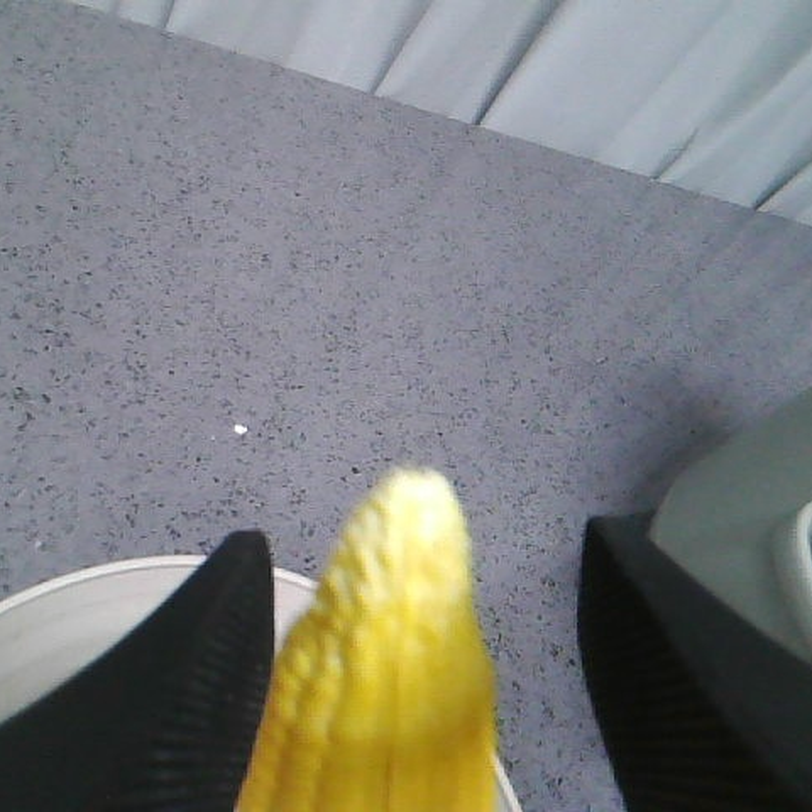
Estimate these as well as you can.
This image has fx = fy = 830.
**Question:** In the gripper's camera frame: up or down to point at the cream plate?
**Answer:** down

**Question:** Would the hand remain short of the cream plate following a 10 cm forward move along its axis?
**Answer:** no

**Question:** How far do I need to slide sideways to line up with the cream plate? A rough figure will do.
**Answer:** left: 10 cm

